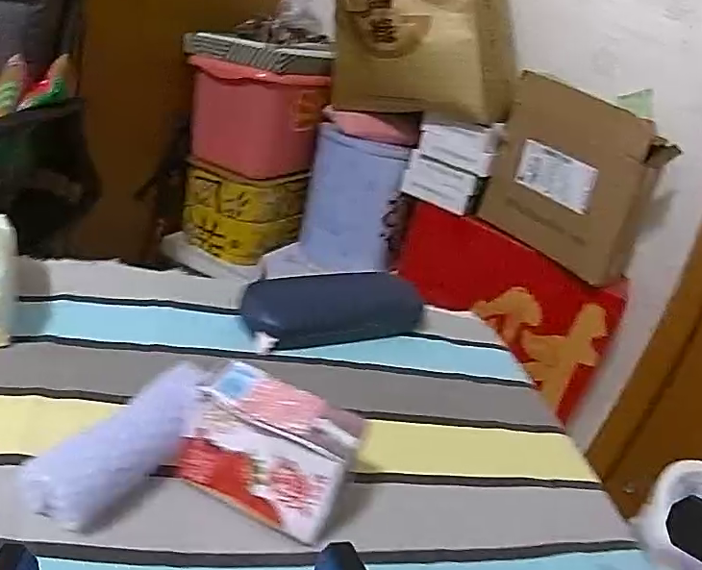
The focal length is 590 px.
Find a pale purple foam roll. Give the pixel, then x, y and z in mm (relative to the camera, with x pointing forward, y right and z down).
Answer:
[108,449], at (216, -97, 65)

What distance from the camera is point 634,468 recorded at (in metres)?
1.027

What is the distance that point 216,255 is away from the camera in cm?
110.5

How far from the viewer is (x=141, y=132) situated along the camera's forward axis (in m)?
1.001

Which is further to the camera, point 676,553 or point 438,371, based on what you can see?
point 438,371

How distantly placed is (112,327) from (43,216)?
1.717 feet

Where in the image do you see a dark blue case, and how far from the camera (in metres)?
(329, 309), 0.394 metres

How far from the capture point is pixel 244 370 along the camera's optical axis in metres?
0.252

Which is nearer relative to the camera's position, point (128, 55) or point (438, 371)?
point (438, 371)

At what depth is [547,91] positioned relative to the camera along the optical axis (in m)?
0.857

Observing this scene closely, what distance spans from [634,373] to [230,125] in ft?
2.774

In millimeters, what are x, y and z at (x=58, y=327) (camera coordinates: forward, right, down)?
(322, -174, 22)

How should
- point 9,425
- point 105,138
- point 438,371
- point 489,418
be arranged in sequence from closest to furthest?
point 9,425, point 489,418, point 438,371, point 105,138

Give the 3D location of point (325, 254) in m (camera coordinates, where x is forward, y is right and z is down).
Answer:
(1.086, -0.045, -0.056)

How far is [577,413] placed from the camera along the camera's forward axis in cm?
110.2

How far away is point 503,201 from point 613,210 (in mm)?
188

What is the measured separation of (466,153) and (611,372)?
1.608 ft

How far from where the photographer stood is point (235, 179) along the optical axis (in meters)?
1.045

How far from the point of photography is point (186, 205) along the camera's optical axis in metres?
1.116
